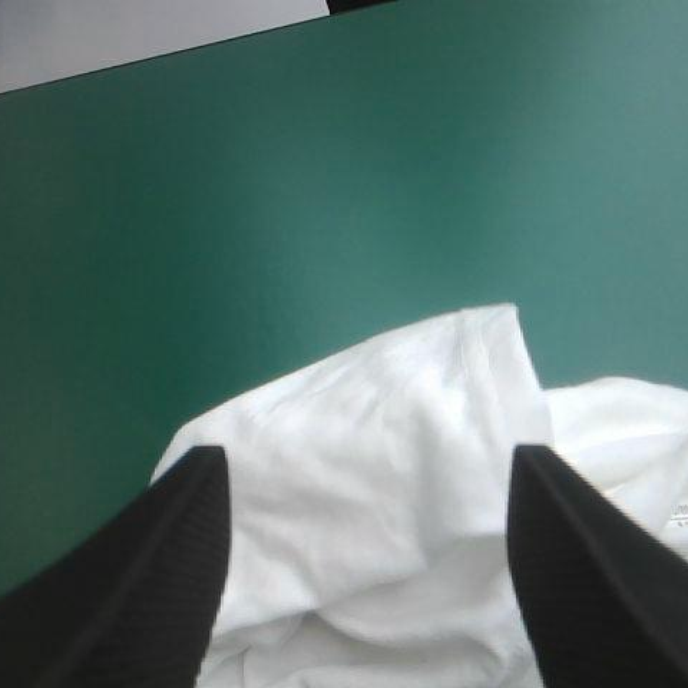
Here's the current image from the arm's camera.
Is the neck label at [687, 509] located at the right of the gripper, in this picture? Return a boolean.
true
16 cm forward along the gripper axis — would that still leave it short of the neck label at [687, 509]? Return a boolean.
false
